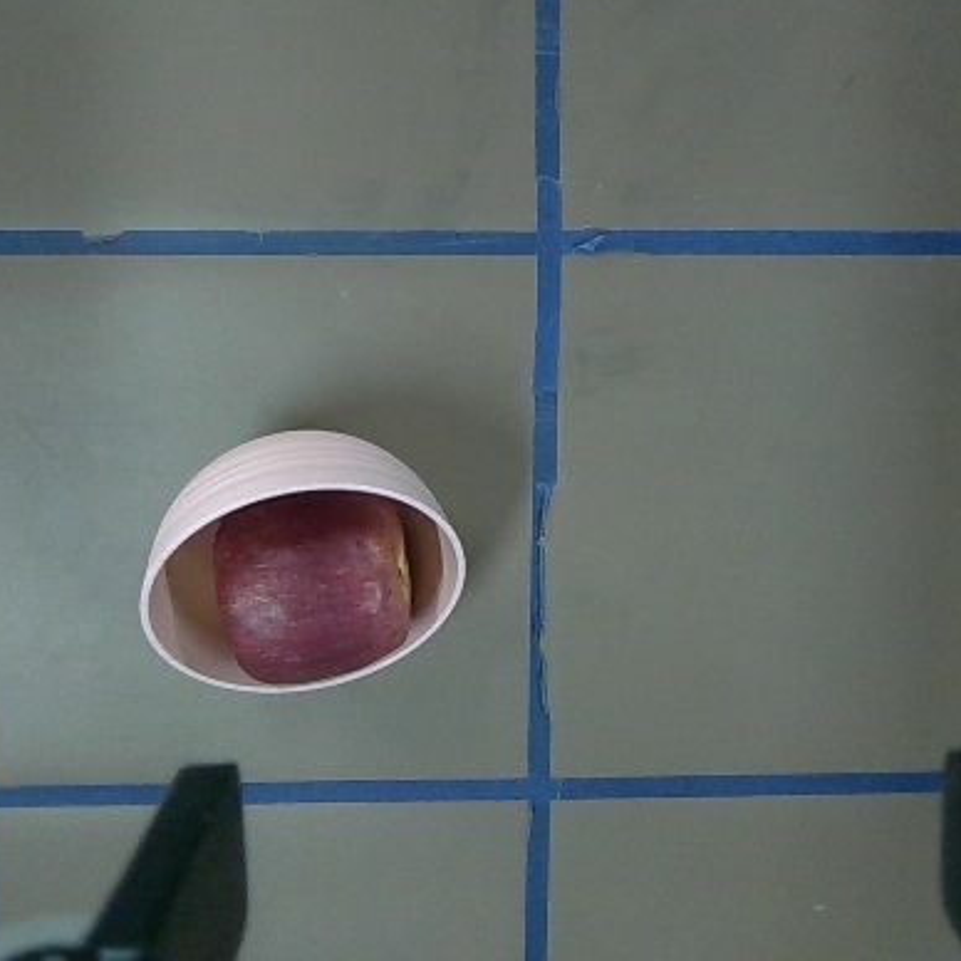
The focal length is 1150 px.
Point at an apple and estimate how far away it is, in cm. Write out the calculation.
Position in the image: (310, 565)
Opposite edges: (219, 600), (408, 573)
Span in the image = √((408 − 219)² + (600 − 573)²) = 191 px
Real span ≈ 6.9 cm
Distance from the camera = focal length × real span / span in the image = 1150 × 6.9 / 191 = 41.5 cm
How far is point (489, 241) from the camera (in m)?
0.477
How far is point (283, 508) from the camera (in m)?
0.423
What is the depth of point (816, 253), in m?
0.482
